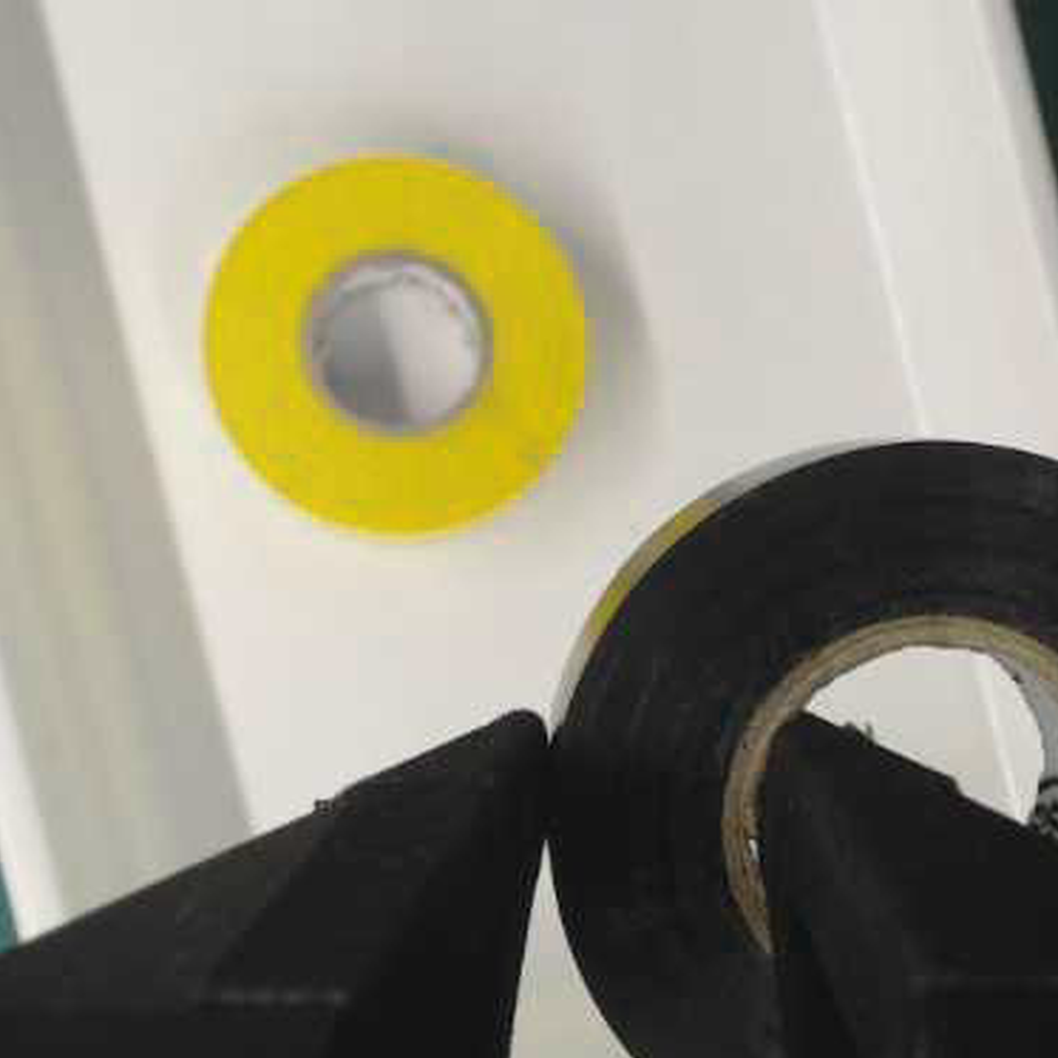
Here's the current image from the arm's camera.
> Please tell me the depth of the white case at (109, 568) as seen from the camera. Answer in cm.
36.3
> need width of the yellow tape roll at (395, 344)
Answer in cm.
7.3
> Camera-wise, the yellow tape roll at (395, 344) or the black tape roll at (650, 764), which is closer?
black tape roll
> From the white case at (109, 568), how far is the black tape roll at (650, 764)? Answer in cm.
24.2
